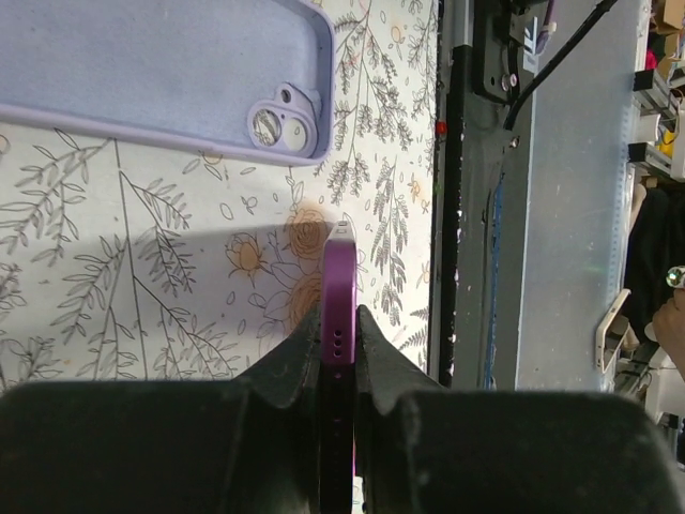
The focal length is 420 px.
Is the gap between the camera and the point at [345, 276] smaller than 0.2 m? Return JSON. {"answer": true}
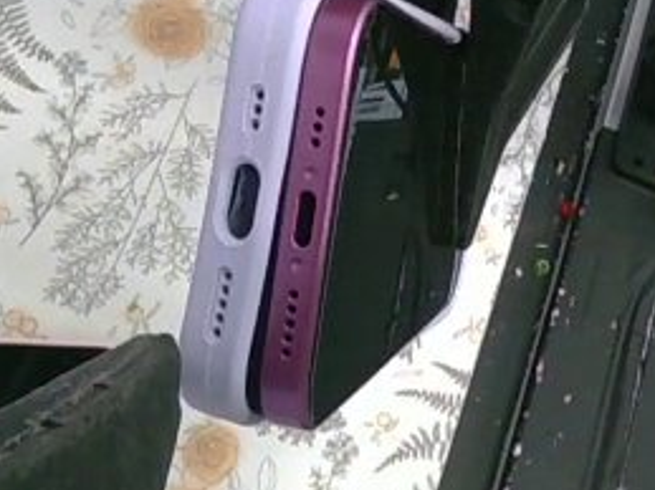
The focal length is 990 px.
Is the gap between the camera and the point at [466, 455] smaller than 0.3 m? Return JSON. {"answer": false}
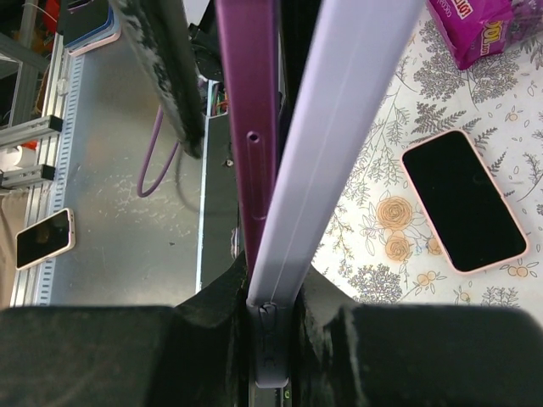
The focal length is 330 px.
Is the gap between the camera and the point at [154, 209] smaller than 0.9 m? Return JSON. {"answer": true}
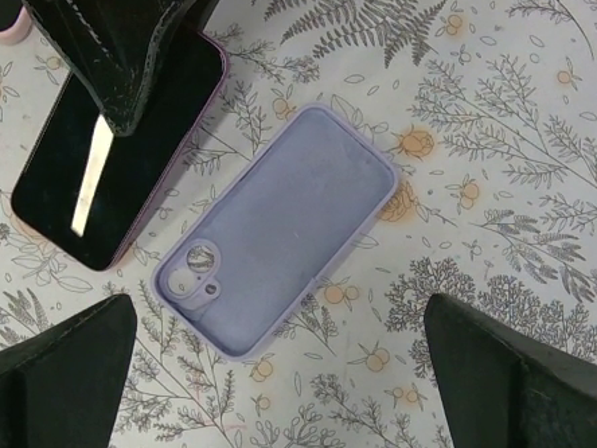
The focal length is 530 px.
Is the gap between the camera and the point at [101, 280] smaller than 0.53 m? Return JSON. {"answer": true}
